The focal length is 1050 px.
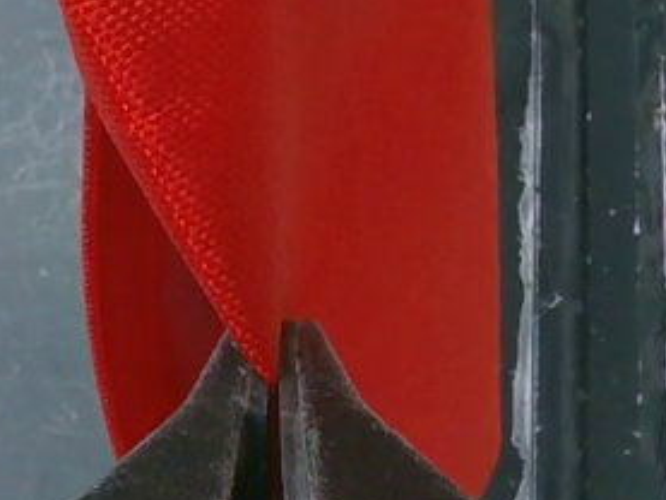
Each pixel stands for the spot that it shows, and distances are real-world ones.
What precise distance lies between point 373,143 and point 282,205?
0.033 meters

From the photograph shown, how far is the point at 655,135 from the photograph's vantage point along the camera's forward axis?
16.04 inches

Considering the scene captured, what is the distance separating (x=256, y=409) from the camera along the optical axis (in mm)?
107

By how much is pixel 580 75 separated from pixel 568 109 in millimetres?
15

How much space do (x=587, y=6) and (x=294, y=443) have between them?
373mm

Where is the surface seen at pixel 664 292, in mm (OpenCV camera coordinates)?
(122, 15, 393)

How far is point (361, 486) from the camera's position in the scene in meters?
0.085

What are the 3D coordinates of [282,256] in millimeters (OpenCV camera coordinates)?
(-6, 1, 125)

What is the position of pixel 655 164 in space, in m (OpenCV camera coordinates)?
(0.123, -0.033, 0.405)

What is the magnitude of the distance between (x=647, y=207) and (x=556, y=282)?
0.147ft

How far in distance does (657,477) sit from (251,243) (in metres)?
0.301

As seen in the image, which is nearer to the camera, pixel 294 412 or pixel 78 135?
pixel 294 412

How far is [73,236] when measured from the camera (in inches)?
21.79

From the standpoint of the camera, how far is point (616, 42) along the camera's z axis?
1.390 ft

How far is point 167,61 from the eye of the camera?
107 millimetres

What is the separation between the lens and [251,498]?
83mm

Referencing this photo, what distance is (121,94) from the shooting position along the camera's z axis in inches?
4.11

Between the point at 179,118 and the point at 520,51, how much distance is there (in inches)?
13.96

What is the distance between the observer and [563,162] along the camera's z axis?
0.423 metres
